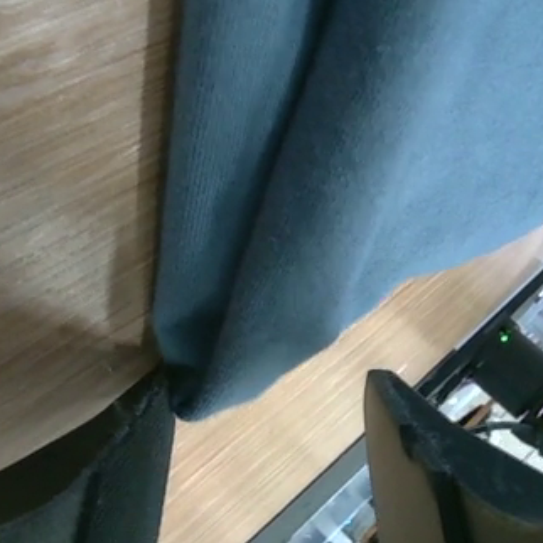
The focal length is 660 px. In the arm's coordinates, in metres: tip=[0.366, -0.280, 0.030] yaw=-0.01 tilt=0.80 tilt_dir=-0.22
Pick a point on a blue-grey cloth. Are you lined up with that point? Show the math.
Blue-grey cloth: at (422, 59)
Going straight down, the gripper lands at: (224, 324)
Gap right in the image ~ 0.019 m
Gap up in the image ~ 0.080 m
Image right, in the arm's axes = (cos(yaw), sin(yaw)) = (cos(-0.01), sin(-0.01)) = (1.000, -0.010)
Image up, in the arm's axes = (-sin(yaw), cos(yaw)) = (0.010, 1.000)
Move = gap right * image right + gap up * image up = 0.019 * (1.000, -0.010) + 0.080 * (0.010, 1.000) = (0.020, 0.080) m
Goal = tip + move = (0.366, -0.280) + (0.020, 0.080) = (0.386, -0.200) m
Length of the move = sqrt(0.020**2 + 0.080**2) = 0.082 m
Lined up (within 0.02 m)? 0.082 >= 0.02, so no
